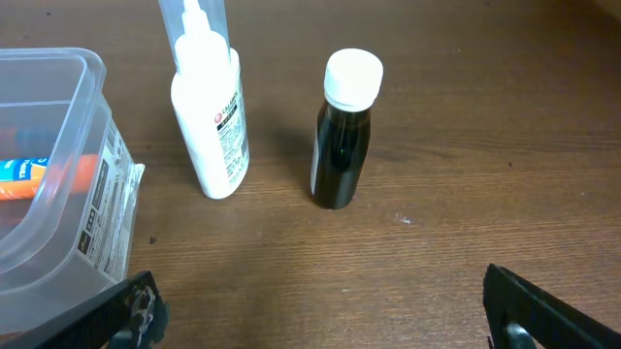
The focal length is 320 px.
| the white bottle at pixel (206,90) relative to gripper | left by 5 centimeters / up by 4 centimeters / forward by 10 centimeters |
| jaw alignment to the dark bottle at pixel (354,71) | right by 2 centimeters / up by 5 centimeters |
| remaining gripper advance to the dark bottle at pixel (354,71) | 10 centimeters |
